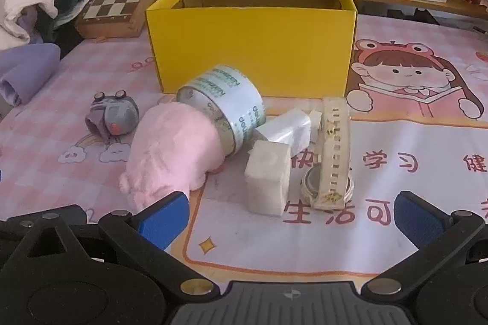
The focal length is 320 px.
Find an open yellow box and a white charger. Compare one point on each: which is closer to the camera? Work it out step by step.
Open yellow box: pixel (254, 44), depth ≈ 34.5 cm
White charger: pixel (286, 129), depth ≈ 28.8 cm
Comparison: 28.8 < 34.5
Answer: white charger
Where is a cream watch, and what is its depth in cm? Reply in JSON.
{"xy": [333, 150], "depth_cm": 22.6}
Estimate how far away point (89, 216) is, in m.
0.248
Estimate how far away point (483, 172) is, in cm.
30.2
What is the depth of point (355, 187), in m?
0.289
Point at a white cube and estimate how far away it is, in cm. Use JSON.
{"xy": [269, 176], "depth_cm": 23.6}
